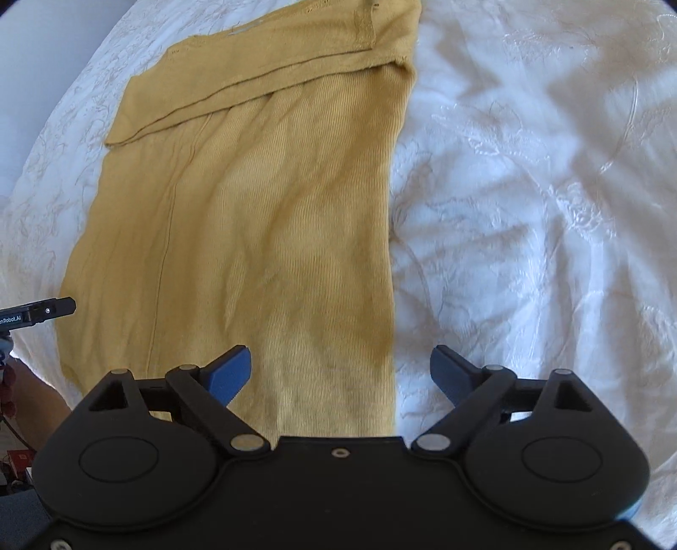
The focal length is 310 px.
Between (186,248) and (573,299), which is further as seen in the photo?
(186,248)

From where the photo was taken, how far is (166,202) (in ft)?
0.80

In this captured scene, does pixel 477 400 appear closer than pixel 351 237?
Yes

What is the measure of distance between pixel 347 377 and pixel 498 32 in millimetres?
294

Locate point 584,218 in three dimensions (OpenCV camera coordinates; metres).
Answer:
(0.134, -0.033, 0.134)

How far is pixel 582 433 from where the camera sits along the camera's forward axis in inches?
1.89

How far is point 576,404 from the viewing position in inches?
2.58

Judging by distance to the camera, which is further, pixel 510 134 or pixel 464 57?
pixel 464 57

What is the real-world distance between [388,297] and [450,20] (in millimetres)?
259

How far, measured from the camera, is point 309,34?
9.57 inches

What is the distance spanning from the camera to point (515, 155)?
0.520ft

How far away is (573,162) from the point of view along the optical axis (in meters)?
0.14

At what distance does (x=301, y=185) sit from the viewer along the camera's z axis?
0.20m

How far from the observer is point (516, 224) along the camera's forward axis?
0.15 m

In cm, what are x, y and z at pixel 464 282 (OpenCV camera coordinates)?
(6.1, 0.2, 14.9)

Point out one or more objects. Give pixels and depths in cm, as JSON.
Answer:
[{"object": "ribbed cuff", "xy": [364, 25], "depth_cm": 22.3}]

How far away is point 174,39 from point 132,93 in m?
0.12

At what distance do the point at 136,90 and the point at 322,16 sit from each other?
1.029 feet
